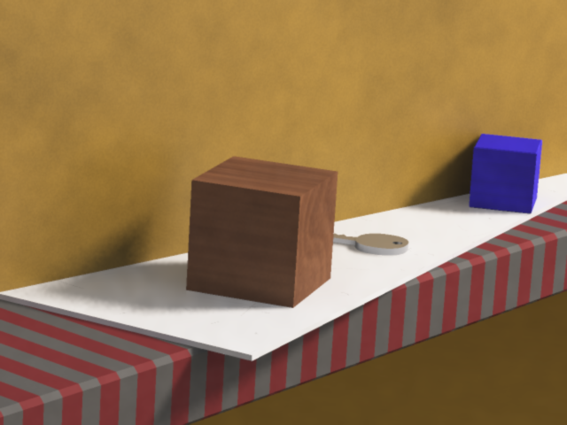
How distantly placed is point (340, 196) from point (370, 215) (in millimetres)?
21

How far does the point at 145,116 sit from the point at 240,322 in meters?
0.095

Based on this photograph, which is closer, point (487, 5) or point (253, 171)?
point (253, 171)

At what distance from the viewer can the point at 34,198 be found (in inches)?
32.01

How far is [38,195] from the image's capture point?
2.671ft

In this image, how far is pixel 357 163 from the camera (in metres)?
0.930

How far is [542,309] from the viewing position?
3911mm

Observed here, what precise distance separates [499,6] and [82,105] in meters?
0.229

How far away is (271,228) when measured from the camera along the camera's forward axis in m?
0.810

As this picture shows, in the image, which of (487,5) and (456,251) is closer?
(456,251)

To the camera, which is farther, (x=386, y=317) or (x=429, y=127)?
(x=429, y=127)

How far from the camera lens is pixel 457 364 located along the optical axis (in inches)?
141.89

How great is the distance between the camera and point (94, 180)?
83.1 cm

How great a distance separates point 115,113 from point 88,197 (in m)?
0.032

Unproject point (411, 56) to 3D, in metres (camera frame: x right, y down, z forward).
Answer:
(0.053, -0.064, 0.938)

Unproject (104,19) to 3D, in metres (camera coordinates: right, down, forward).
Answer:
(-0.064, -0.069, 0.817)

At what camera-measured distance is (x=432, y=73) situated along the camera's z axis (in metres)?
0.950
